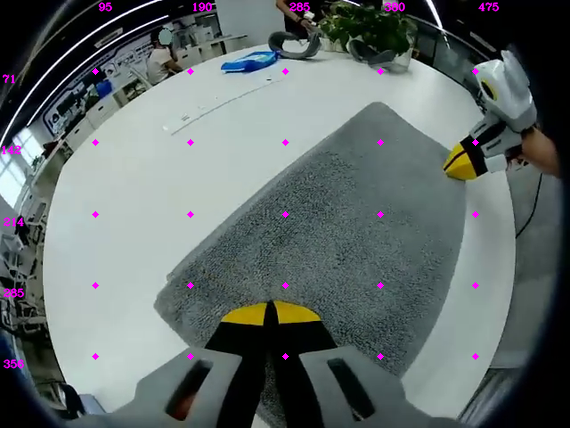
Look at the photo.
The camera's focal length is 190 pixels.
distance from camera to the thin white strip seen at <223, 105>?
About 28.8 centimeters.

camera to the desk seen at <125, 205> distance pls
About 19.1 centimeters.

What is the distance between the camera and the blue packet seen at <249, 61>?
About 37.4 centimeters.

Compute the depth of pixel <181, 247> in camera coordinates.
About 15.5 centimeters.

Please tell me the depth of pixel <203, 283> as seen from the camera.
About 11.6 centimeters.

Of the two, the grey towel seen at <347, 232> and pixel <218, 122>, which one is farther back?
Pixel <218, 122>.

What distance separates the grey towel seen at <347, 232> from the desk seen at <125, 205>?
About 26.2 centimeters.

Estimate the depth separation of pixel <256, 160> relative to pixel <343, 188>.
About 5.3 centimeters.

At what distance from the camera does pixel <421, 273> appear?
About 10.9 centimeters.

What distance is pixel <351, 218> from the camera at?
About 13.5 centimeters.

